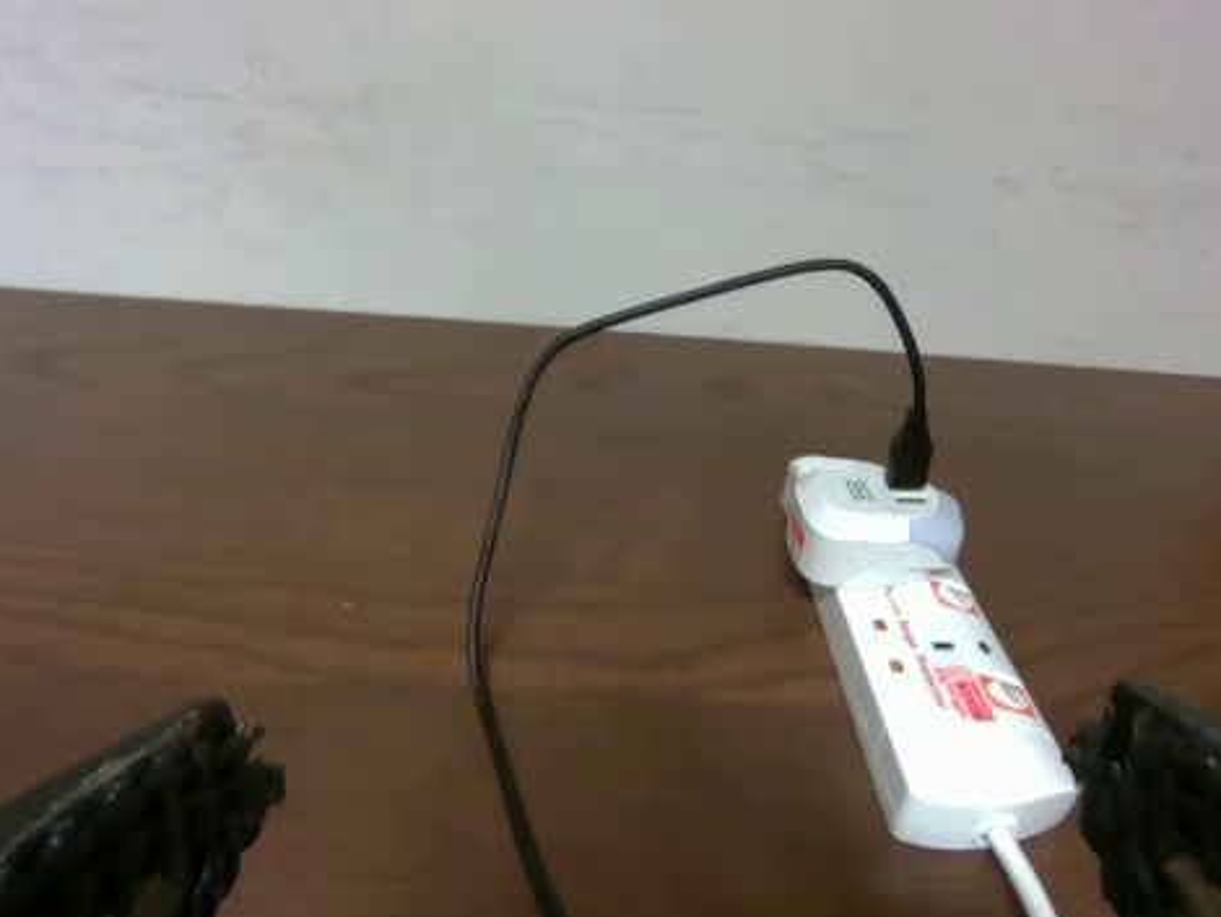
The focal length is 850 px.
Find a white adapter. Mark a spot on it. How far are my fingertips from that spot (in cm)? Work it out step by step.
Where the fingertips would meet: pixel (650, 773), depth: about 9.5 cm
White adapter: pixel (975, 780), depth: about 27.2 cm
Ahead = object depth - fingertip depth = 27.2 - 9.5 = 17.7 cm
Right of the fingertips: about 10.5 cm
Down from the fingertips: about 6.8 cm
Distance = sqrt(ahead^2 + right^2 + down^2) = sqrt(17.7^2 + 10.5^2 + 6.8^2) = 21.7 cm
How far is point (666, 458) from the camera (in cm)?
46.3
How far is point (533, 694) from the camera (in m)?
0.32
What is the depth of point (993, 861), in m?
0.27
